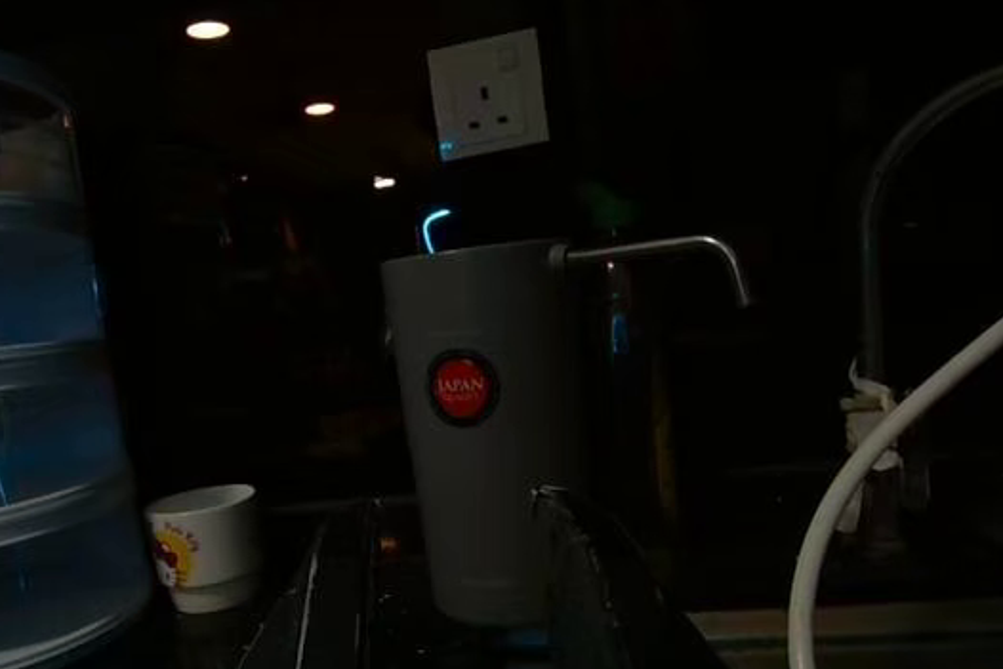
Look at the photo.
Let me know whether the wall socket @ 487,92 exceeds 20 centimeters in width. (yes/no)
no
